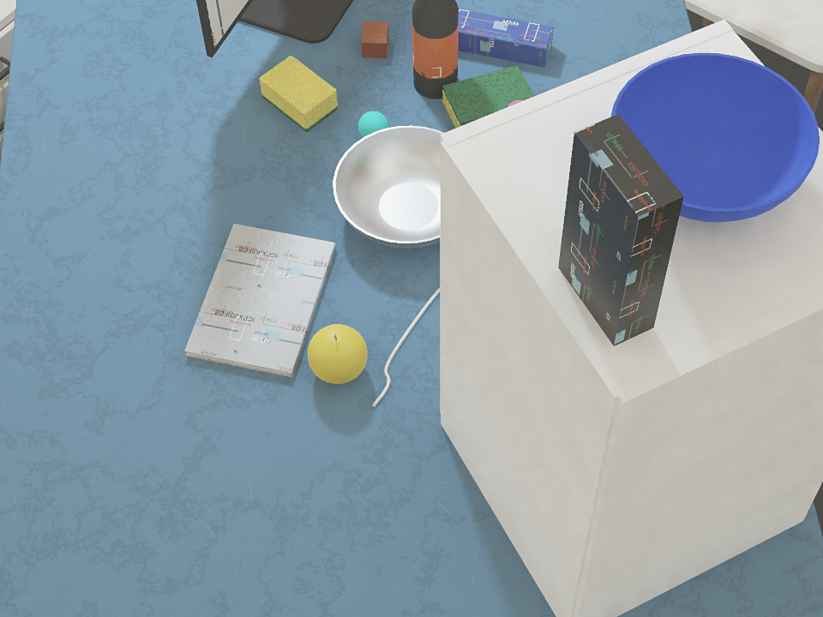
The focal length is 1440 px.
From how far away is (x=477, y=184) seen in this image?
4.010 ft

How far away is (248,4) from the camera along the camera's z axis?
1919 millimetres

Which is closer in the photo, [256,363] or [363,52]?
[256,363]

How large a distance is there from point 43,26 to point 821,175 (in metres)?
1.224

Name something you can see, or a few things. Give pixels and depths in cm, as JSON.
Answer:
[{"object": "sponge", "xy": [298, 93], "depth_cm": 190.2}]

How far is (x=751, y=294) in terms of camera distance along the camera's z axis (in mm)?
1156

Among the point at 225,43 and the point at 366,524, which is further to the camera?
the point at 225,43

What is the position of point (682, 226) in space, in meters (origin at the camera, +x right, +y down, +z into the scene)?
(0.225, -0.068, 1.194)

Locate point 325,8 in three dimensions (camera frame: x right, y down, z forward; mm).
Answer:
(-122, -424, 2030)

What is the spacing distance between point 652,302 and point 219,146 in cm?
94.0

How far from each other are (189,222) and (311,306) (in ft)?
0.700

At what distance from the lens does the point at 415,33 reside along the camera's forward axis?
1.863 metres

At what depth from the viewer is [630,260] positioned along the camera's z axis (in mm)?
1032

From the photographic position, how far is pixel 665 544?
1.425 meters

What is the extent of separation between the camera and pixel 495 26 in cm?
196.7

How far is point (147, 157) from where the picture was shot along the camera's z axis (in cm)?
189.9

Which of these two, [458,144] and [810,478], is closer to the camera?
[458,144]

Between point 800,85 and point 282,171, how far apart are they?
5.300 ft
